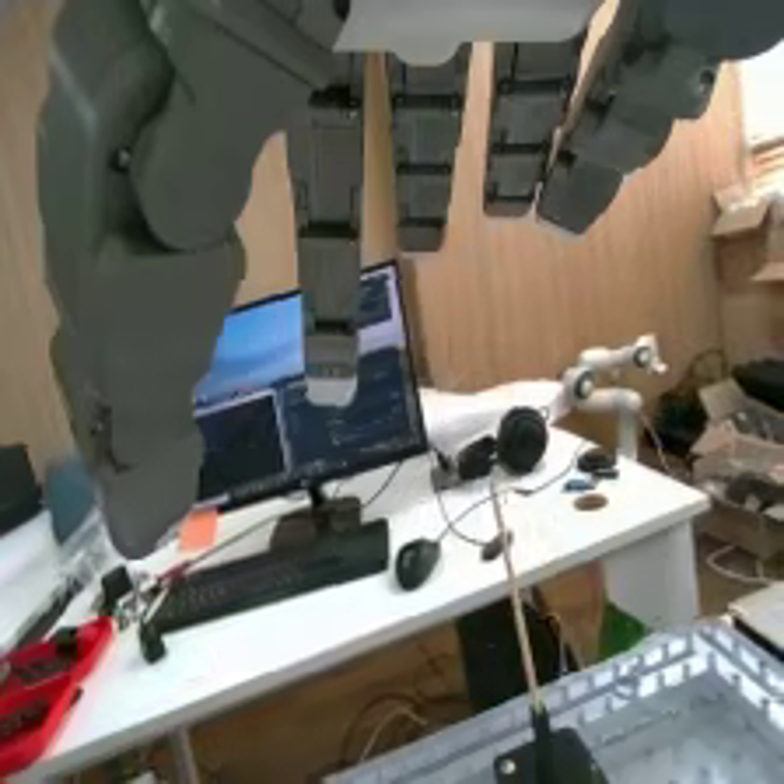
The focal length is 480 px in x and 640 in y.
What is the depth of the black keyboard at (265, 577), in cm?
87.9
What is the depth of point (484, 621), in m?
1.171
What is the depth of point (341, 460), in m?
1.038
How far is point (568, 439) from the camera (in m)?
1.154
